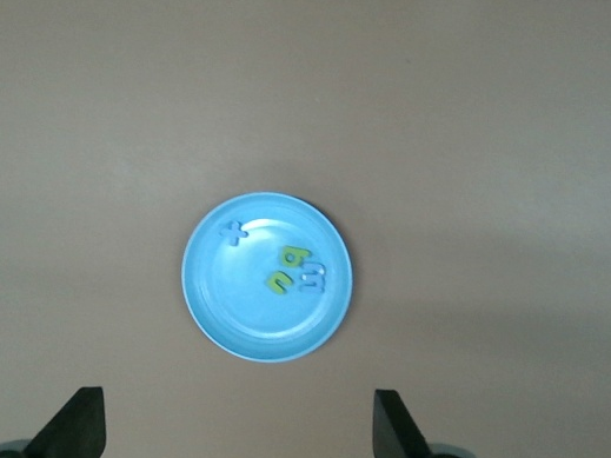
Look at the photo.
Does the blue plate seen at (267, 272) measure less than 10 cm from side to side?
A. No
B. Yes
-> A.
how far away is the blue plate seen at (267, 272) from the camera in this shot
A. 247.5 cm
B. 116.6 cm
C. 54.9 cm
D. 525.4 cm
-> C.
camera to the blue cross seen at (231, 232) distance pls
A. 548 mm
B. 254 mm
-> A.
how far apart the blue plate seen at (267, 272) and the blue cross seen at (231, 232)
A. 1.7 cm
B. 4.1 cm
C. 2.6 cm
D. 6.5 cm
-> D.
